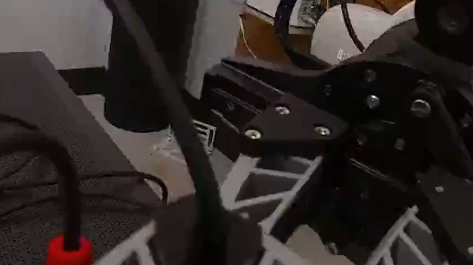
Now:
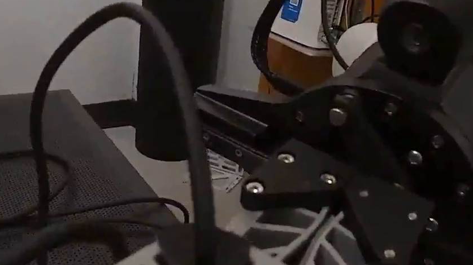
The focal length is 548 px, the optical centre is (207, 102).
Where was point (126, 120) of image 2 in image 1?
[95, 88]
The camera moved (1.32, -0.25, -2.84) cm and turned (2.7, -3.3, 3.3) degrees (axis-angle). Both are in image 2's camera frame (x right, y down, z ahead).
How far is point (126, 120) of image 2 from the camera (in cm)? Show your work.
In image 1: (95, 88)
Lens distortion: small
Without the rotation = (95, 88) rotated by (-2.7, 3.3, -3.3) degrees = (128, 119)
Disparity in x = 128 - 126 = 2 px, too small to triangulate
Depth: about 211.6 cm
